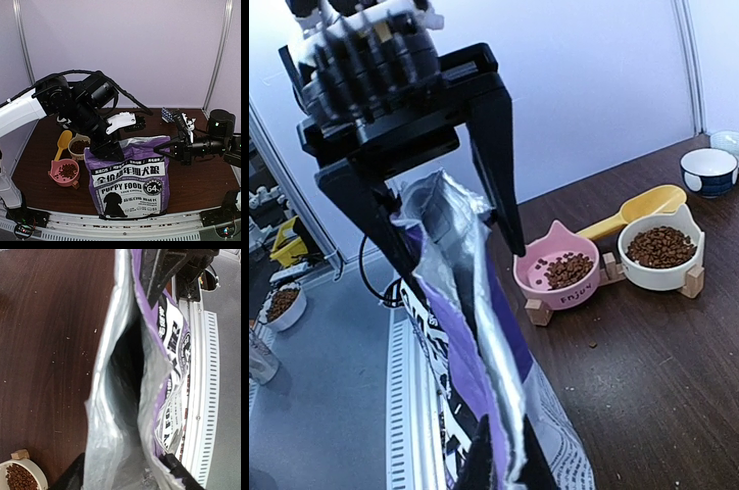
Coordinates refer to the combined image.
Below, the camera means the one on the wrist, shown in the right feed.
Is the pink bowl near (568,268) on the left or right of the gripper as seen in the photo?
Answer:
Right
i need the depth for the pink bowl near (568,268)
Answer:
Approximately 50.4 centimeters
